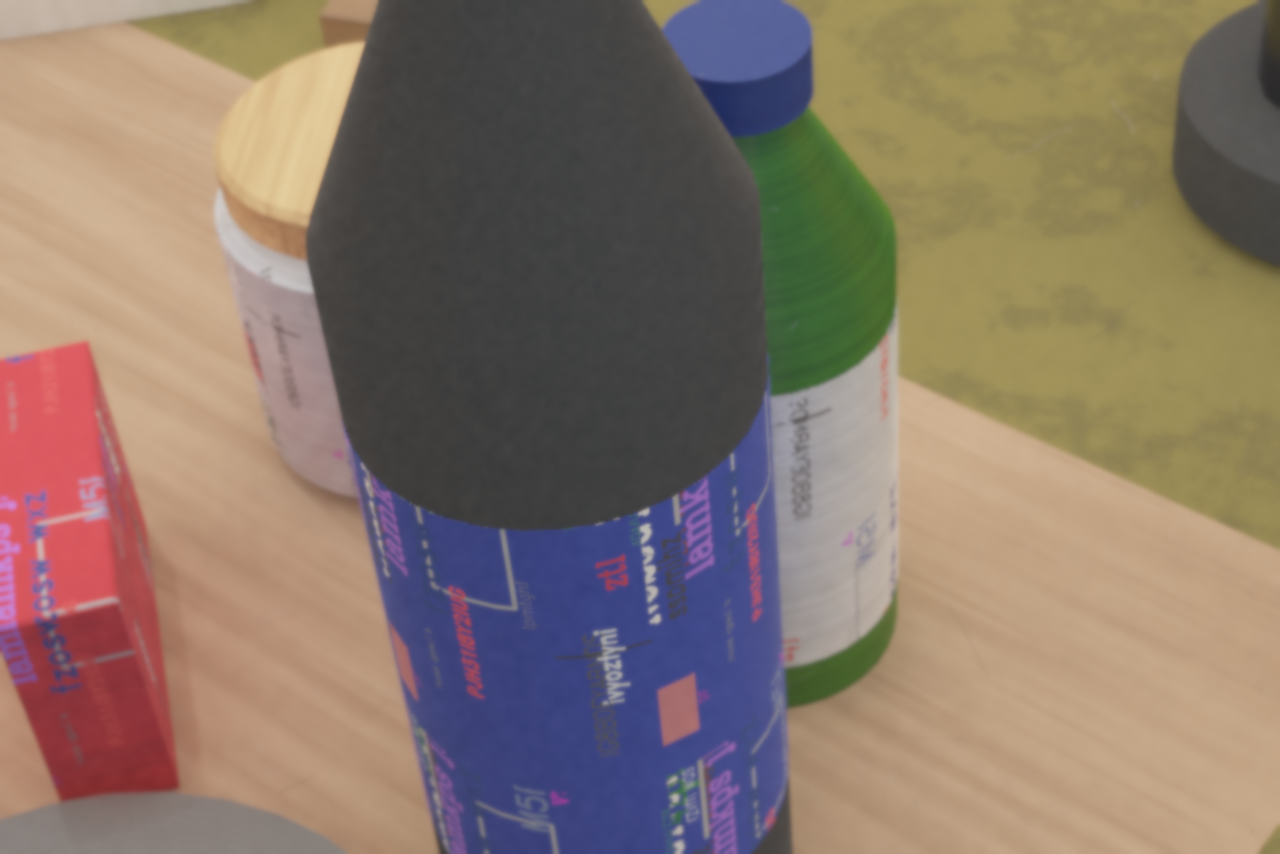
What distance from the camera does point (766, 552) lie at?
1.411 ft

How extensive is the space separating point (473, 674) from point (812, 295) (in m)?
0.108

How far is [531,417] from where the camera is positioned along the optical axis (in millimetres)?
372

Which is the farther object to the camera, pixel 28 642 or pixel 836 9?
pixel 836 9

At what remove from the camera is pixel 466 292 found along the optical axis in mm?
362

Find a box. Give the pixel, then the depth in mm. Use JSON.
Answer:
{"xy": [79, 583], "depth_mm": 508}

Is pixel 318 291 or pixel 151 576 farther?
pixel 151 576

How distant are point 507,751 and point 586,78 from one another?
0.139 m

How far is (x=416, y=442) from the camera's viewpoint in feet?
1.260

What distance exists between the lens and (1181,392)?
0.619 m

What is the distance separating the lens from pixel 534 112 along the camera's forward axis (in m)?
0.352

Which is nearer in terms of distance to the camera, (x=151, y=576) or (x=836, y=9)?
(x=151, y=576)

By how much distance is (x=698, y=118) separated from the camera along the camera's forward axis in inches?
14.74

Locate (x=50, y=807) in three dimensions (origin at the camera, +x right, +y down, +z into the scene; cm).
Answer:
(-13.2, 8.5, 52.7)

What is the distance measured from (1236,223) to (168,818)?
0.329 metres

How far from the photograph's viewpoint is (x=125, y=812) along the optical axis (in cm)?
52.5

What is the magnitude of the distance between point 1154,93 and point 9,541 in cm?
37.6

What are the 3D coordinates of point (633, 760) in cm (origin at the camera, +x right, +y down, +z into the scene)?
(-0.1, 6.1, 43.3)
